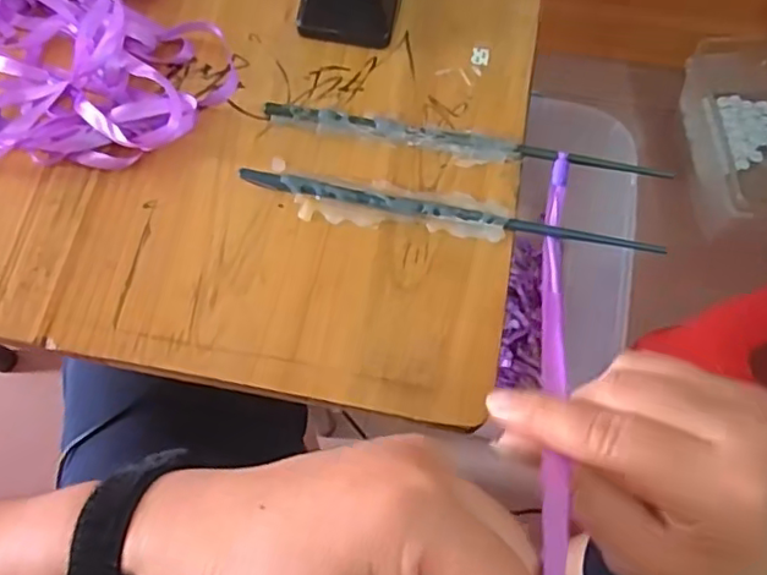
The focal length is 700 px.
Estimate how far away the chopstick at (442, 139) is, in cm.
40.8
